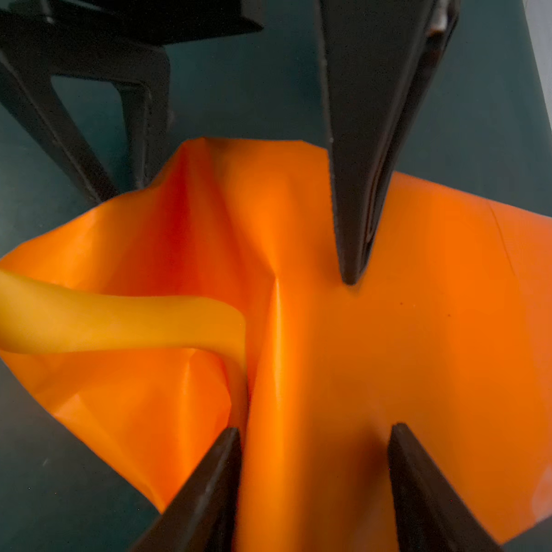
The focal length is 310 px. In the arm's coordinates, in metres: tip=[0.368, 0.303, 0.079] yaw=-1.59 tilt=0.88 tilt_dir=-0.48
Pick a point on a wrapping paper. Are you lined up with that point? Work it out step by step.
Wrapping paper: pixel (480, 305)
Spot straight below the gripper: (305, 448)
Offset right in the image ≈ 0.085 m
Offset up in the image ≈ 0.049 m
Image right, in the arm's axes = (cos(yaw), sin(yaw)) = (cos(-1.59), sin(-1.59)) = (-0.019, -1.000)
Image up, in the arm's axes = (-sin(yaw), cos(yaw)) = (1.000, -0.019)
Move = offset right × image right + offset up × image up = 0.085 × (-0.019, -1.000) + 0.049 × (1.000, -0.019) = (0.047, -0.086) m
New position = tip + move = (0.368, 0.303) + (0.047, -0.086) = (0.415, 0.217) m
Length of the move = √(0.047² + (-0.086)²) = 0.098 m
Lined up (within 0.02 m)? 0.098 ≥ 0.02, so no
